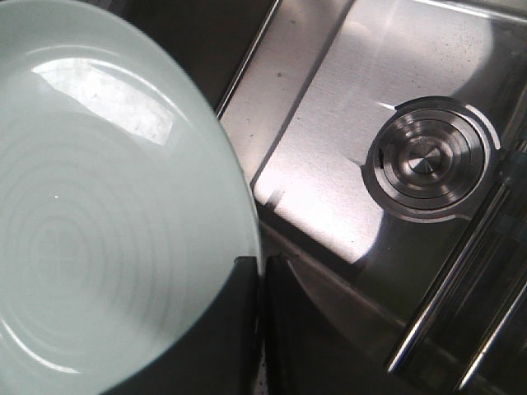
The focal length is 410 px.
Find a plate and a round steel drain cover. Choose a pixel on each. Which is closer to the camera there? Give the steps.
Plate: pixel (128, 217), depth ≈ 15.3 cm
Round steel drain cover: pixel (429, 158), depth ≈ 43.7 cm
Compare the depths: 15.3 < 43.7
Closer: plate
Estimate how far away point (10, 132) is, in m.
0.167
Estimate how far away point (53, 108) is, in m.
0.163
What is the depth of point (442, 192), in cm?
42.5
